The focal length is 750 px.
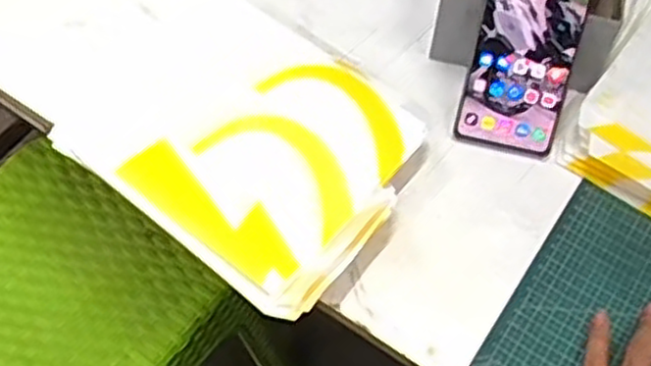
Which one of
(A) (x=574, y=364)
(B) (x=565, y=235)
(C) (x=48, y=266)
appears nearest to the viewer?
(A) (x=574, y=364)

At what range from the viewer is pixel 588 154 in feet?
1.798

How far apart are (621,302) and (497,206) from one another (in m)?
0.110

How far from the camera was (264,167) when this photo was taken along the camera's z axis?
0.506 metres

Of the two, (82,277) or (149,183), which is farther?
(82,277)

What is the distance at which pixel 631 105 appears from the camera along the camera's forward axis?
0.549 meters

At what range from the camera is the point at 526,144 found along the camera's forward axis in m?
0.564

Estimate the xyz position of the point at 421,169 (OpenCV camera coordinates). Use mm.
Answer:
(73, -10, 563)

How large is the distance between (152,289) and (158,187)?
265mm

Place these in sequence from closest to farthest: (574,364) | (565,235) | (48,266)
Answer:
(574,364) → (565,235) → (48,266)

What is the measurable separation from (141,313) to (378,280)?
300mm

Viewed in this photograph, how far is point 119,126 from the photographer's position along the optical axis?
55.1cm

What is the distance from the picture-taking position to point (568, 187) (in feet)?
1.826

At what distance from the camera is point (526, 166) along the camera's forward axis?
0.566 metres

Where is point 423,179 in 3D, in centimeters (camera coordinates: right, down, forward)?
(7.4, -0.3, 55.9)

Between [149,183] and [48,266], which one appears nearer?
[149,183]

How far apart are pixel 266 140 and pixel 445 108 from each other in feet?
0.506

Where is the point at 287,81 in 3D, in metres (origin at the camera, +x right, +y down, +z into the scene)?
(-0.026, -0.072, 0.540)

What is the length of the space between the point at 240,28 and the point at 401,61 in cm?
13.7

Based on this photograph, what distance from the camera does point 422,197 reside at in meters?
0.548

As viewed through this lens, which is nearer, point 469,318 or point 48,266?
point 469,318

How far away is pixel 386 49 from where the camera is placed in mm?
636

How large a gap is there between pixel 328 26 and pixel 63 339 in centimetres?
37.4
